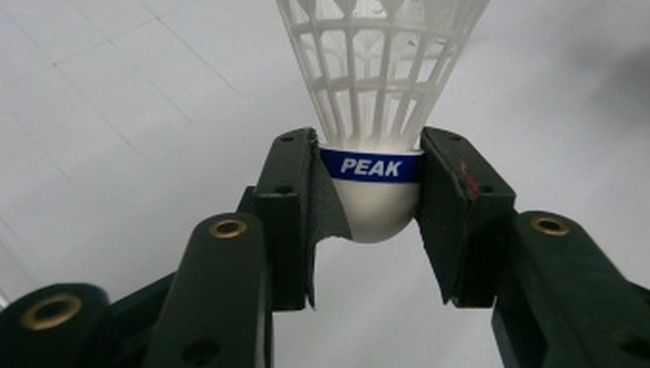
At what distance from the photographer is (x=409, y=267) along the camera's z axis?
199 mm

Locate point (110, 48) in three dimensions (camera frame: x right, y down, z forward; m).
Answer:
(-0.115, -0.073, 0.229)

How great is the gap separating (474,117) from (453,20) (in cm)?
18.9

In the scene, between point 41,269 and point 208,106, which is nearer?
point 41,269

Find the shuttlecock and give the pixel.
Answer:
(374, 104)

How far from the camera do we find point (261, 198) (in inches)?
3.04

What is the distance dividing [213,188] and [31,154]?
8.2 centimetres

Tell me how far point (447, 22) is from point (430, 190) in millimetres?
35

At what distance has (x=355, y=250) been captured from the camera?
19.9 centimetres

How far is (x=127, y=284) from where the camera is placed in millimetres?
175

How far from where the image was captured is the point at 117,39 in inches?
9.19

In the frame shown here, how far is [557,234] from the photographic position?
2.79 inches

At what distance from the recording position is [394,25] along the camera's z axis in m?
0.072

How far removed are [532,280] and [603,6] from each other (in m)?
0.364

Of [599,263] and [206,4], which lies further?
[206,4]

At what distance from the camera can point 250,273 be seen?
0.064 m

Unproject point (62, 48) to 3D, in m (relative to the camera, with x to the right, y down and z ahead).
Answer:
(-0.137, -0.071, 0.224)
